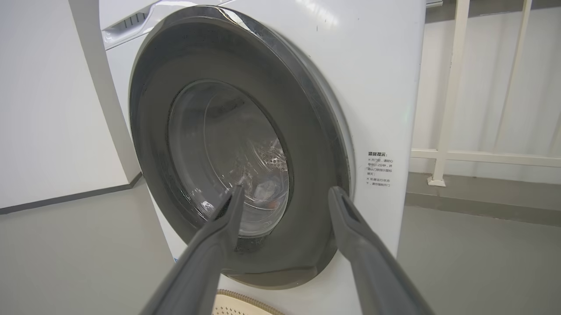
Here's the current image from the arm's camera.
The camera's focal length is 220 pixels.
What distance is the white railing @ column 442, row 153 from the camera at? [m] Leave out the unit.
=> 0.869
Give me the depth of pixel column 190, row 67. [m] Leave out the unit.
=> 0.302
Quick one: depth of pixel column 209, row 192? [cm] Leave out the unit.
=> 45.4
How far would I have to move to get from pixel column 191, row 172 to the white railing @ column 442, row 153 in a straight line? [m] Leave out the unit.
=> 0.957
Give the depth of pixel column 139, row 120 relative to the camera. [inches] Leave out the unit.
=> 15.4
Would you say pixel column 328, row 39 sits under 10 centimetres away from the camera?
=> nope
